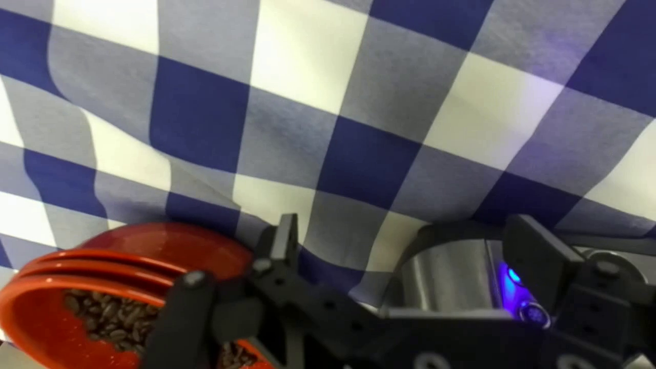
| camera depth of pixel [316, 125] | 173 mm |
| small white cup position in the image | no small white cup visible |
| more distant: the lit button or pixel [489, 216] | pixel [489, 216] |
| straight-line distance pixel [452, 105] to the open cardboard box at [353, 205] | open cardboard box not found |
